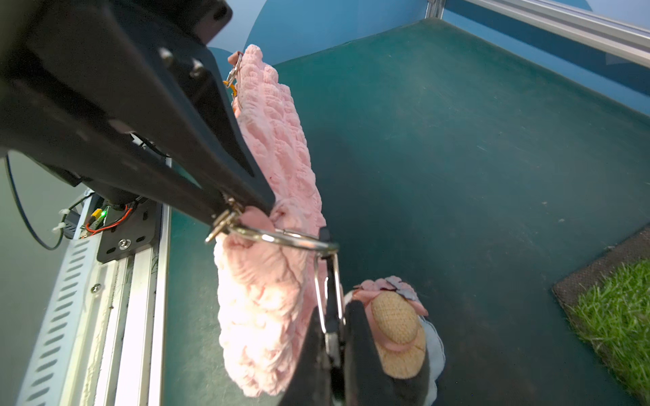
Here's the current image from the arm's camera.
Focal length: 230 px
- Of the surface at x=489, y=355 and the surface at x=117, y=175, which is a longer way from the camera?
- The farther one is the surface at x=489, y=355.
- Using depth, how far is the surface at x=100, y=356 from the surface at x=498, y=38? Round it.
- roughly 87 centimetres
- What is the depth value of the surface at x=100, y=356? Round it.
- Somewhere near 23 centimetres.
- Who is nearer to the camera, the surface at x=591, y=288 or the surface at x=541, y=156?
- That would be the surface at x=591, y=288.
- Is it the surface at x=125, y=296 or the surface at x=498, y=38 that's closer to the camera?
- The surface at x=125, y=296 sits closer.
